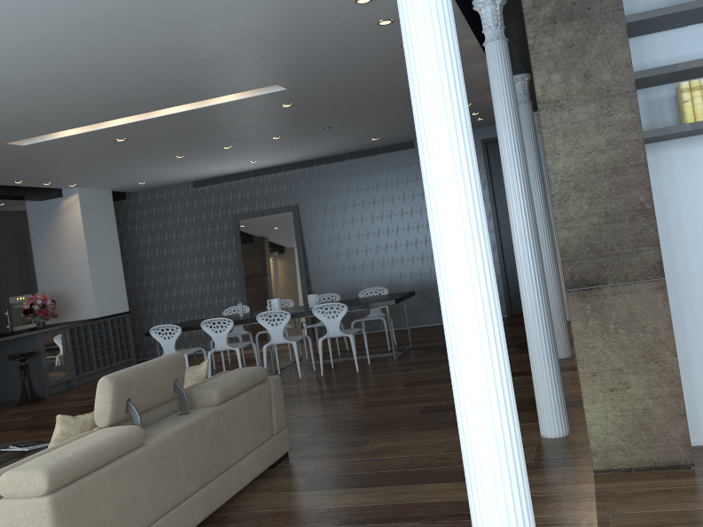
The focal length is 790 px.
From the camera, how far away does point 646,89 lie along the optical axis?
14.6 feet

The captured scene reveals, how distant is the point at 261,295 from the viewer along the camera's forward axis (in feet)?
43.7

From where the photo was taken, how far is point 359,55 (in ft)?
21.4

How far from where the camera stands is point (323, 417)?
6.81 metres

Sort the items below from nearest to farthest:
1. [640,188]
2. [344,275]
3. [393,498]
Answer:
[640,188]
[393,498]
[344,275]

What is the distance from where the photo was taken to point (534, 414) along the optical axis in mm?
5780

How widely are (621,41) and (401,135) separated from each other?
7.74 metres

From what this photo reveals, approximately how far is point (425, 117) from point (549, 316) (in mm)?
3130

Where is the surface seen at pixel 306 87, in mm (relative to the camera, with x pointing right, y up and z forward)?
(-432, 1685, 7464)

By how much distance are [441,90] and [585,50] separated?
224cm

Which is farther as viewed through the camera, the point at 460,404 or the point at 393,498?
the point at 393,498

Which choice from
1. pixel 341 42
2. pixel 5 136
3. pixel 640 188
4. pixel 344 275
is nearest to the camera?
pixel 640 188

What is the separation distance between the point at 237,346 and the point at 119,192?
5.58m

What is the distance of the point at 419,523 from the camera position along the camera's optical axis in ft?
12.9

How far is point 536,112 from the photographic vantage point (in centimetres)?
1067

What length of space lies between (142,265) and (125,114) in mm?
6928

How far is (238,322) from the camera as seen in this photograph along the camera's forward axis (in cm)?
995

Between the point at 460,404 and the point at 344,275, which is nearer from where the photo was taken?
the point at 460,404

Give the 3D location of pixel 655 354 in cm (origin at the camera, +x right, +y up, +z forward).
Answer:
(160, -48, 415)

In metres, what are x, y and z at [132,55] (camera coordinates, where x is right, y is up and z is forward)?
(-1.56, 1.48, 5.56)

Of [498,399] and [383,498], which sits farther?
[383,498]

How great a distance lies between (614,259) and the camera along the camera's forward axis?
4.17 metres

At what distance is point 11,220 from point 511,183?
1143cm
